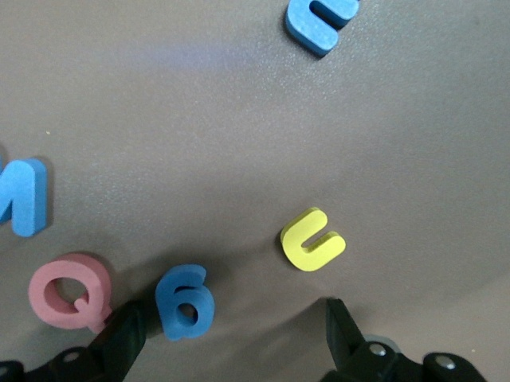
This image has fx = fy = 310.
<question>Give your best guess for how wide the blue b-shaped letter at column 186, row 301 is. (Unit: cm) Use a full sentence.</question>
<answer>To grasp the blue b-shaped letter at column 186, row 301, the gripper must open about 2.4 cm.</answer>
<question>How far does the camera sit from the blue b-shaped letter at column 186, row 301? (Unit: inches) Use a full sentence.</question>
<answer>The range from the camera to the blue b-shaped letter at column 186, row 301 is 5.4 in.</answer>
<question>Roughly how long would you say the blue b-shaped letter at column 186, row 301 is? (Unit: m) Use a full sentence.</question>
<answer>End to end, the blue b-shaped letter at column 186, row 301 spans about 0.034 m.</answer>
